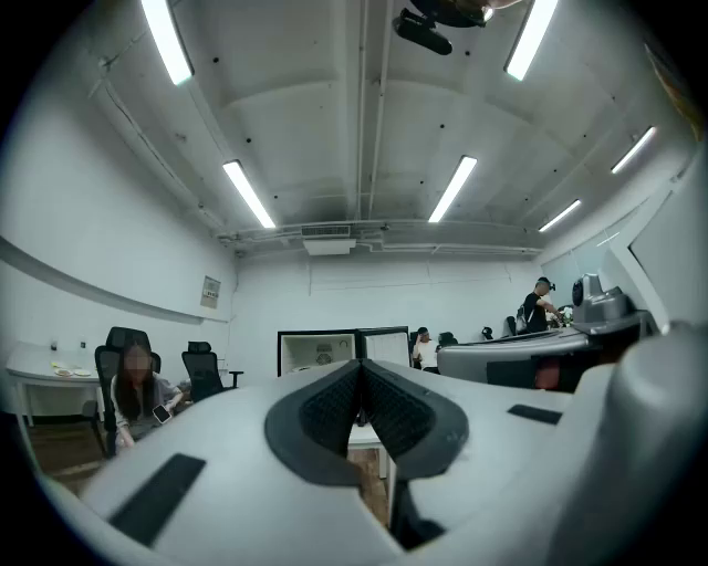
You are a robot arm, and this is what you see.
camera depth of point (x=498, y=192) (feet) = 8.6
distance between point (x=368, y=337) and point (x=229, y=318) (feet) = 11.5
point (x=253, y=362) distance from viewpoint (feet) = 8.9
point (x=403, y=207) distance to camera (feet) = 10.3
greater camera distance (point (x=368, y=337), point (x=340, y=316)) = point (x=340, y=316)
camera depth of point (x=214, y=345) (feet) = 7.9
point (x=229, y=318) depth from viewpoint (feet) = 9.6
